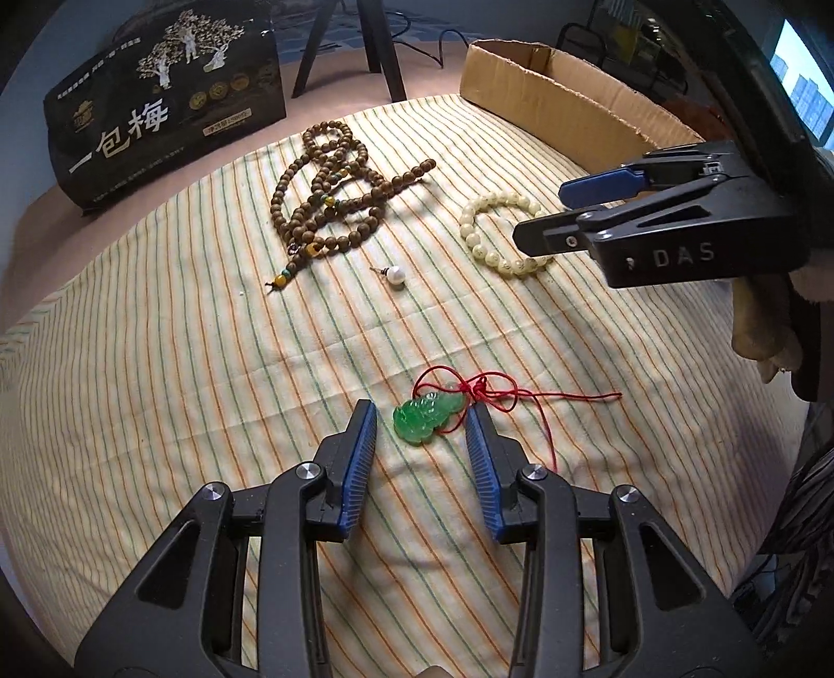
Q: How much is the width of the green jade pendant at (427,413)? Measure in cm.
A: 1.4 cm
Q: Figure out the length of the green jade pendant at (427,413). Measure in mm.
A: It's 31 mm long.
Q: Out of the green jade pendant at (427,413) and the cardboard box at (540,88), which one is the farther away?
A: The cardboard box is deeper.
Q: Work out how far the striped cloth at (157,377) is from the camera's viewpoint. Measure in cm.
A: 11.9 cm.
